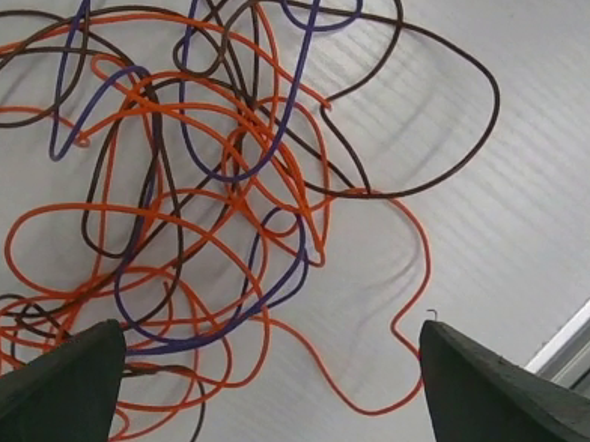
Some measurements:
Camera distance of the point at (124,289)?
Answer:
233 mm.
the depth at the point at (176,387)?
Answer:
248 mm.
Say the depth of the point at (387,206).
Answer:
240 mm.
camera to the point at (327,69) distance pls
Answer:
230 mm.
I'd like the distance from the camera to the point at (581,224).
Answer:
246 mm.
